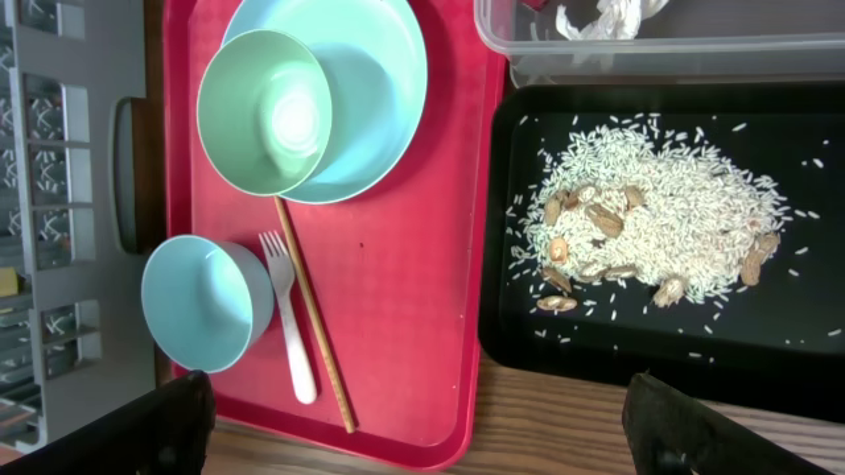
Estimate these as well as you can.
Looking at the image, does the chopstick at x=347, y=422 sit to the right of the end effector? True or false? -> false
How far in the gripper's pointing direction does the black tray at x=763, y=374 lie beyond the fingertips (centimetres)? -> around 14.7 centimetres
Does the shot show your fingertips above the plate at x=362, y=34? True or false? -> false
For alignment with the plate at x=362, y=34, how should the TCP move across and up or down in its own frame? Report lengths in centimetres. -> 4.6 centimetres to the left; 7.6 centimetres up
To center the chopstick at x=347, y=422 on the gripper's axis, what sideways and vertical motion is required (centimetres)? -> 6.3 centimetres to the left; 23.4 centimetres down
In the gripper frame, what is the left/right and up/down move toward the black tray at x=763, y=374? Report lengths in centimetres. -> 22.7 centimetres to the right; 12.8 centimetres down
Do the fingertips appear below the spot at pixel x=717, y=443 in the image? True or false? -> false
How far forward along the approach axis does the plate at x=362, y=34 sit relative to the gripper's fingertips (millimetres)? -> around 293 millimetres
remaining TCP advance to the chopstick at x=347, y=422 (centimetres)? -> around 20.1 centimetres
